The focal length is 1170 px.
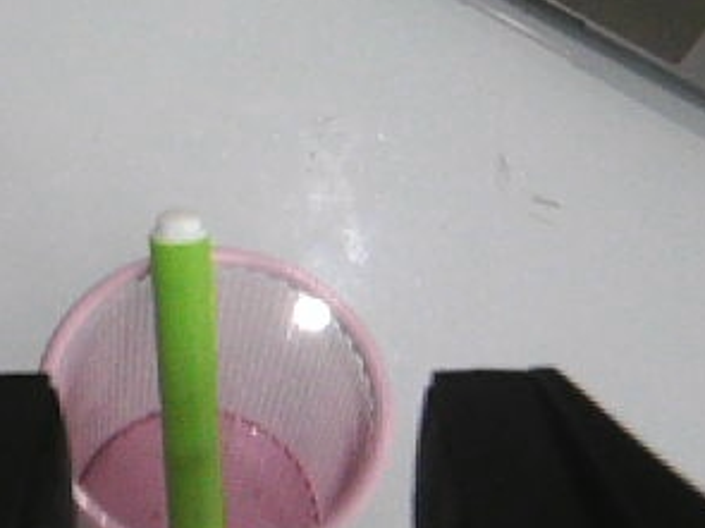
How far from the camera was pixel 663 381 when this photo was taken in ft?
1.442

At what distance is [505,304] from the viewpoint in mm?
445

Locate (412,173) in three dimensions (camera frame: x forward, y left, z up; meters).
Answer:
(0.471, -0.024, 0.036)

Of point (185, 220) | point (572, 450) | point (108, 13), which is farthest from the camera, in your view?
point (108, 13)

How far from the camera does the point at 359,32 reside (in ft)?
1.666

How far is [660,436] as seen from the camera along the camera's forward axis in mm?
428

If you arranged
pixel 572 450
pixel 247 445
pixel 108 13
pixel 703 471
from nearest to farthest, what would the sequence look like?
pixel 572 450, pixel 247 445, pixel 703 471, pixel 108 13

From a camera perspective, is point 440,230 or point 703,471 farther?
point 440,230

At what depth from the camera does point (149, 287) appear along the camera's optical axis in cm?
31.3

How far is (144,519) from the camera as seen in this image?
0.373m

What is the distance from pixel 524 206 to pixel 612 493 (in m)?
0.381

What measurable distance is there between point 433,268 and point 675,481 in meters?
0.351

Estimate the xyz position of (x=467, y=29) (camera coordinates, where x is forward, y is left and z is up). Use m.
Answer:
(0.518, -0.050, 0.103)

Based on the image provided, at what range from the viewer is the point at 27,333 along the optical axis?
1.326ft

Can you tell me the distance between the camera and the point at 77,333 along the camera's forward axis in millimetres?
297

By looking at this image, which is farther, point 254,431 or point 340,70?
point 340,70

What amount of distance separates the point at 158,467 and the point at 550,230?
0.180 m

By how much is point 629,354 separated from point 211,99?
0.186 meters

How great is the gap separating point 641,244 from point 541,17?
120mm

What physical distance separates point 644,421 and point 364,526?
10.9 centimetres

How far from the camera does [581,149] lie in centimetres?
49.2

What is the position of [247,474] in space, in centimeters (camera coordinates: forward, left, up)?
(38.4, 3.4, -6.7)
